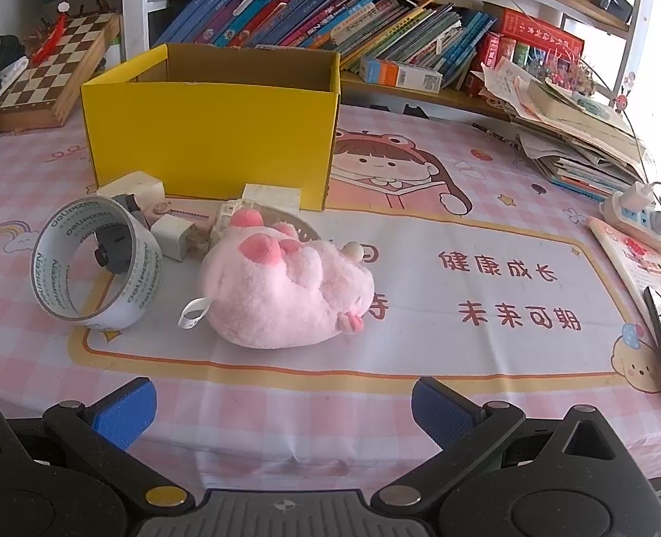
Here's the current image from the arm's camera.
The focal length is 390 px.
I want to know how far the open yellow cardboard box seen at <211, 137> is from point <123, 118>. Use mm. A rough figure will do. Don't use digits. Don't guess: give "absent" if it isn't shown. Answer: Eighty-five millimetres
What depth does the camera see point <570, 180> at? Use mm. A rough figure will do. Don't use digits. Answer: Five hundred thirty-five millimetres
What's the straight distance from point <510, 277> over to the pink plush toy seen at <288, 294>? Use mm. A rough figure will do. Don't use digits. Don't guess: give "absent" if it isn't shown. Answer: Two hundred thirty-nine millimetres
